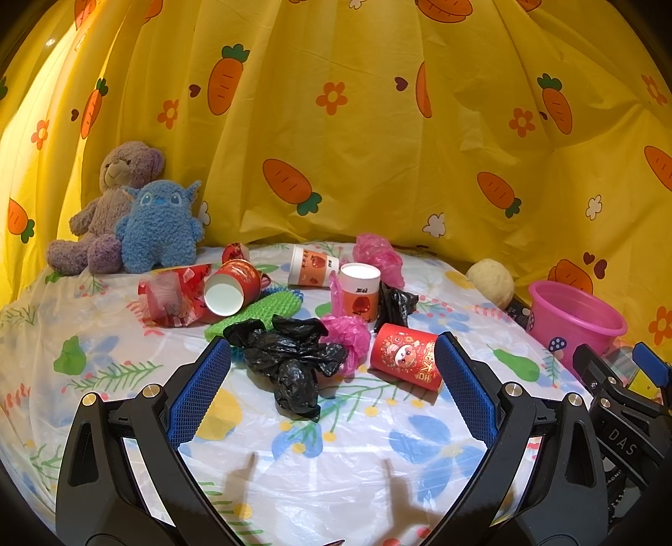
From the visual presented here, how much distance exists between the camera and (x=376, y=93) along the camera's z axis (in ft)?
1.398

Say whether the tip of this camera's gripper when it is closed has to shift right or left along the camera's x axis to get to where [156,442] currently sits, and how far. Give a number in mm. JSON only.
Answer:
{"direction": "left", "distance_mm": 47}

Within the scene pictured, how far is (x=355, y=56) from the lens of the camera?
412 millimetres

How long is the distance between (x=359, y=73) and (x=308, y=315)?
0.492 metres

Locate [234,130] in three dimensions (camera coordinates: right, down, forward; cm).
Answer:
(-18.9, -26.6, 41.8)

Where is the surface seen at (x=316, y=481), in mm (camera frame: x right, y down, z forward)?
(-13, 164, 146)

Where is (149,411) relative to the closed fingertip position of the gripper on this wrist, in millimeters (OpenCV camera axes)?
(-56, 10, -76)

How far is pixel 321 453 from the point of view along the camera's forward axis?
171 mm

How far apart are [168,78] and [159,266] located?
0.509 metres

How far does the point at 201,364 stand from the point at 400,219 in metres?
0.529

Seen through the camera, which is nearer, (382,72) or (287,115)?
(382,72)

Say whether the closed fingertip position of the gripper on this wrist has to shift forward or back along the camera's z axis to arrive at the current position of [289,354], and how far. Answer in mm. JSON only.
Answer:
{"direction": "forward", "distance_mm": 86}

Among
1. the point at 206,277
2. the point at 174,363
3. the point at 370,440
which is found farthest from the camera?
the point at 206,277

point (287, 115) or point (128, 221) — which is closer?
point (128, 221)

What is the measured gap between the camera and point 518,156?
0.520 meters

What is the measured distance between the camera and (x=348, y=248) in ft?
1.935

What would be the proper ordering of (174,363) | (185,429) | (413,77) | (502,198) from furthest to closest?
(502,198), (413,77), (174,363), (185,429)

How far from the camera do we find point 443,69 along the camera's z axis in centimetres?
45.9

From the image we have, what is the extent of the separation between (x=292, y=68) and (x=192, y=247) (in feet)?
1.510

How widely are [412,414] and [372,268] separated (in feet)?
0.647

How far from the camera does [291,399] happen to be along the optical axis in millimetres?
189

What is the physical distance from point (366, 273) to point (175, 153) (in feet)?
1.684

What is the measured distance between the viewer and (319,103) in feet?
1.645

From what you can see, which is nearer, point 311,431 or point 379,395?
point 311,431

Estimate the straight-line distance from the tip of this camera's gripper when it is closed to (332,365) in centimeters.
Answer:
10.6

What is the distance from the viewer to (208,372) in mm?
86

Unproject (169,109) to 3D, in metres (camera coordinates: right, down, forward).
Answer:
(-0.433, -0.419, 0.479)
